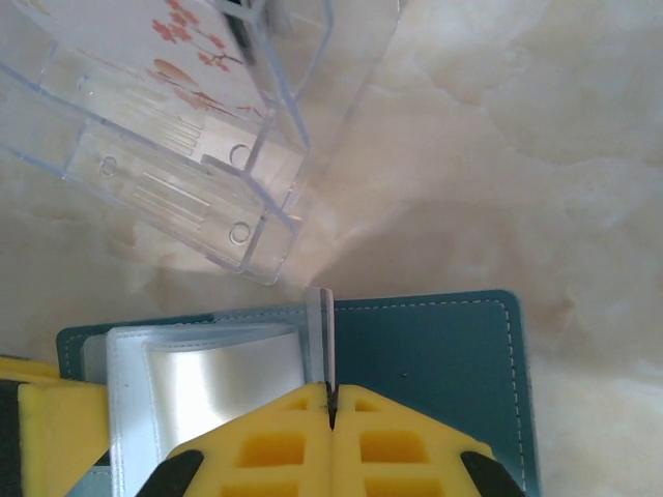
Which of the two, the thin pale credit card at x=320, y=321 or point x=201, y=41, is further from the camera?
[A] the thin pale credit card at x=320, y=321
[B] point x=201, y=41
A
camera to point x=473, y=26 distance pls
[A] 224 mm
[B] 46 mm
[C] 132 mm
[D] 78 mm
C
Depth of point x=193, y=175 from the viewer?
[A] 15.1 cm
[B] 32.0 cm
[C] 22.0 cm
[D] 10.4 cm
A
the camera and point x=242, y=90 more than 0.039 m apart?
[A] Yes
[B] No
A
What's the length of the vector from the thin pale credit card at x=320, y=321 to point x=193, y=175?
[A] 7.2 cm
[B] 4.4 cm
A
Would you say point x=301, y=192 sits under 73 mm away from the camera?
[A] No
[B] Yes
A
